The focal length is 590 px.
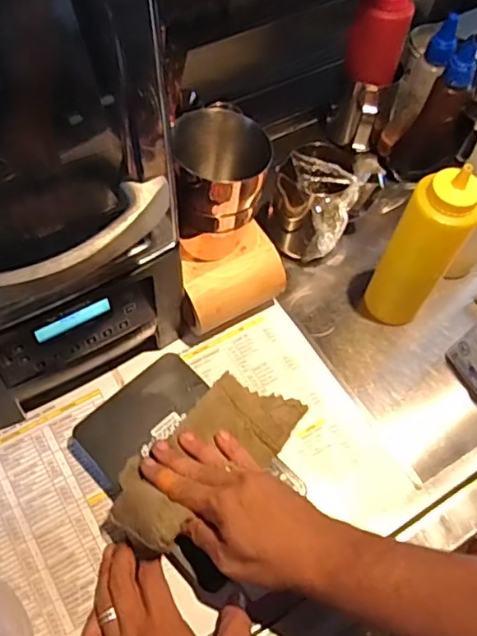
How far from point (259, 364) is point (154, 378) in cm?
11.4

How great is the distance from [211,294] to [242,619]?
0.937ft

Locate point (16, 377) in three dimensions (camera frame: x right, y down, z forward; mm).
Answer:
(-188, 50, 492)

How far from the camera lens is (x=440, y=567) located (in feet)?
1.295

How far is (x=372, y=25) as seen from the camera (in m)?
0.666

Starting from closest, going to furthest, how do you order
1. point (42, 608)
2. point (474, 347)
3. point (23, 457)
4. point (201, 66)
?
1. point (42, 608)
2. point (23, 457)
3. point (474, 347)
4. point (201, 66)

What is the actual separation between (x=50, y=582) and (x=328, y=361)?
1.114 ft

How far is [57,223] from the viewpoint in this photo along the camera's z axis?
0.576m

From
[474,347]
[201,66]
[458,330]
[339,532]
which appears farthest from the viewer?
[201,66]

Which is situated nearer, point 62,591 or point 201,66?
point 62,591

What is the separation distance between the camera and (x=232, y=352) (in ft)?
2.020

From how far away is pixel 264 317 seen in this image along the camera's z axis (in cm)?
63.5

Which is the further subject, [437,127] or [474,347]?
[437,127]

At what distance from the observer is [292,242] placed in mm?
711

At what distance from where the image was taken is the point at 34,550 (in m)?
0.506

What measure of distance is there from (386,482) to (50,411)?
33.1 centimetres

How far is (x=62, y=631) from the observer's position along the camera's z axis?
479 millimetres

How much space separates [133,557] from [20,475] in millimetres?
137

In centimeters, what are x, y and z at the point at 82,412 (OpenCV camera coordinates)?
(-15.2, 9.2, 57.0)

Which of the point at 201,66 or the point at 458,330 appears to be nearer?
the point at 458,330

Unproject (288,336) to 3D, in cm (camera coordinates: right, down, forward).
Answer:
(5.3, 1.9, 62.8)

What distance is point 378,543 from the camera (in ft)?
1.419

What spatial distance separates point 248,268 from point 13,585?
354 millimetres
